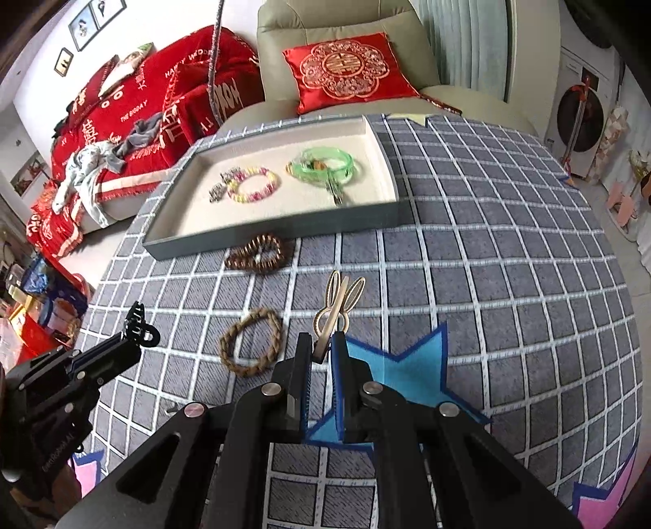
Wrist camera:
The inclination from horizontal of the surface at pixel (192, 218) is 1°.
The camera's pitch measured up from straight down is 36°.
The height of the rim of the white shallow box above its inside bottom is 1.2 in.
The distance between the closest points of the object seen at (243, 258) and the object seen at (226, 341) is 1.5 in.
